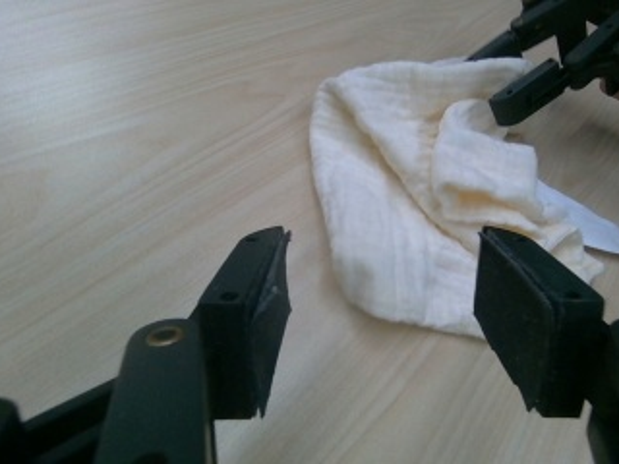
[INFO] estimated depth of the cloth at (397,194): 8.8 inches.
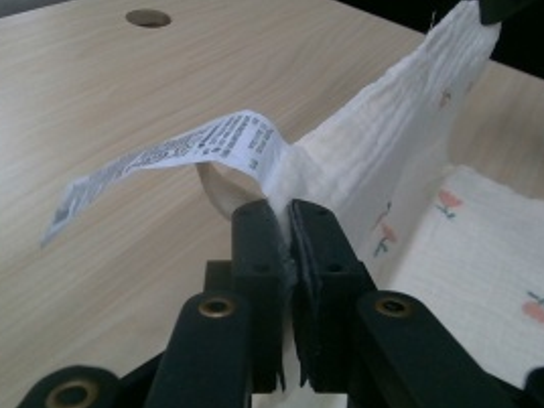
[INFO] estimated depth of the cloth at (396,149): 7.8 inches.
